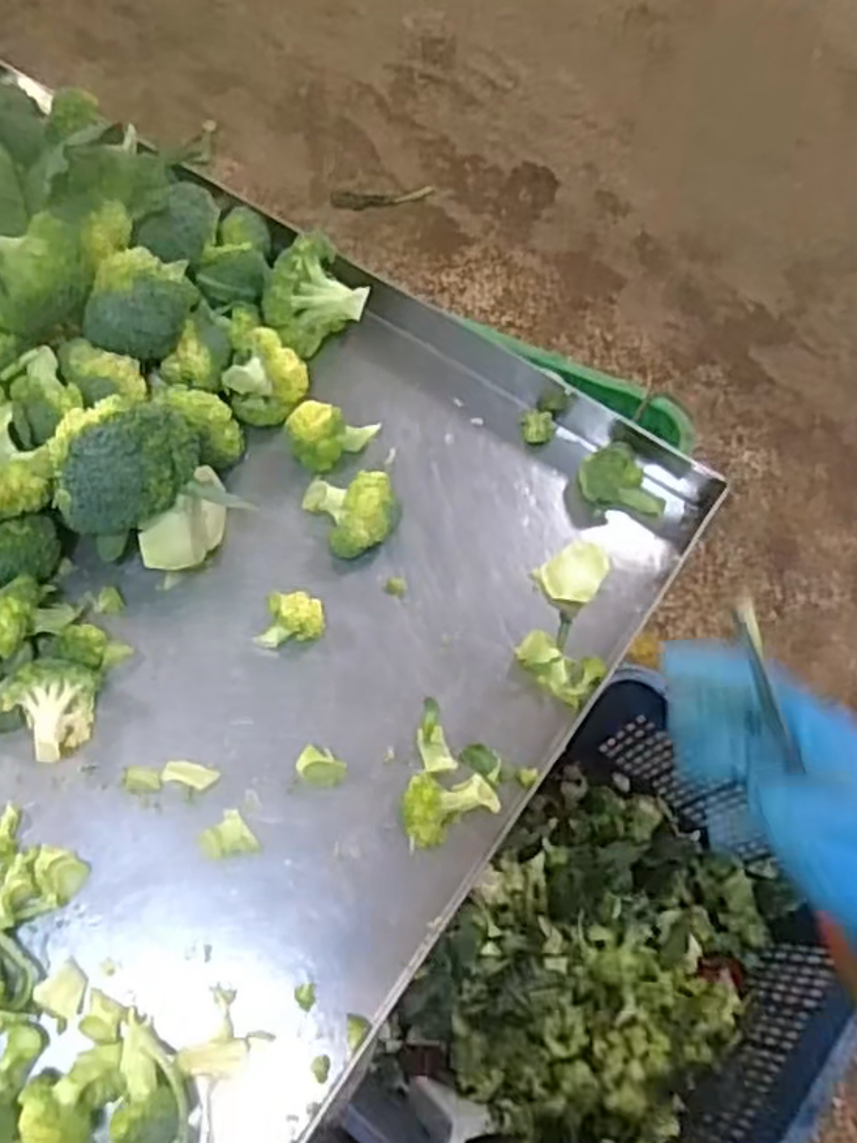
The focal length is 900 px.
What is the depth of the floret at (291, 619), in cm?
50.4
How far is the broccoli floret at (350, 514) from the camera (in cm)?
51.9
